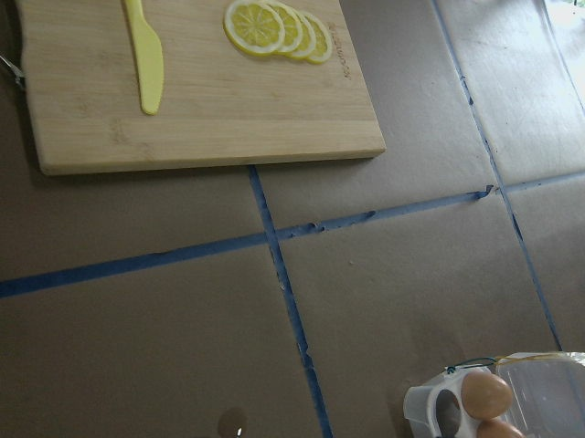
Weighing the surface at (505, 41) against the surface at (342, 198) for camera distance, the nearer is the surface at (342, 198).
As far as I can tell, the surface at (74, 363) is 27.0cm from the camera.
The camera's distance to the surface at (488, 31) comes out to 72.9cm.
